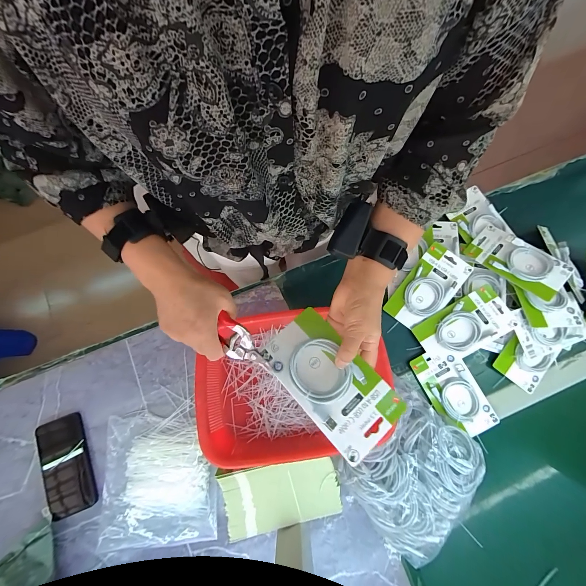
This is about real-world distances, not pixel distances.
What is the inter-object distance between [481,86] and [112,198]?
388mm

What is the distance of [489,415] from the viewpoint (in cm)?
54.5

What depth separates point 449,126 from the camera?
0.903 ft

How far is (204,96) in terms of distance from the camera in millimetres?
173

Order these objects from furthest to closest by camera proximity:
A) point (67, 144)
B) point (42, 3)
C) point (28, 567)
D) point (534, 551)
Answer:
point (534, 551), point (28, 567), point (67, 144), point (42, 3)

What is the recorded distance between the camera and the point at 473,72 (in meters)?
0.24

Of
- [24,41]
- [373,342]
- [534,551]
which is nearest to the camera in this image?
[24,41]

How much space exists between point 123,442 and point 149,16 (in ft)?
2.03

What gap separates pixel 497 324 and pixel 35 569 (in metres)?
0.93

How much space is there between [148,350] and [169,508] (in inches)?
11.41

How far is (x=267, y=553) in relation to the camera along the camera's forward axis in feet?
1.66

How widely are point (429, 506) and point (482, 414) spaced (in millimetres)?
210

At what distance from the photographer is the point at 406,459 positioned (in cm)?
48.4

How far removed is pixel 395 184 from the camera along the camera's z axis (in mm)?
320

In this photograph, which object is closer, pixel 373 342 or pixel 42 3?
pixel 42 3

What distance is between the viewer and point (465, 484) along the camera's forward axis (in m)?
0.47

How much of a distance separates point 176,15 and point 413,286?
1.813 feet

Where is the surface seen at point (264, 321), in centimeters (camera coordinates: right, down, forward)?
(-5.3, 5.4, 51.4)

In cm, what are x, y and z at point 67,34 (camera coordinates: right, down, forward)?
(-12.1, -13.8, 14.6)

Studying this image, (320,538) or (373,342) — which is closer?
(373,342)

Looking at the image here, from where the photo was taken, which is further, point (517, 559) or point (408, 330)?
point (517, 559)

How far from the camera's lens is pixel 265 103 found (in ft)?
0.62

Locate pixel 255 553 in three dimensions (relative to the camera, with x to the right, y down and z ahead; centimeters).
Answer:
(-7.0, 48.2, 50.5)
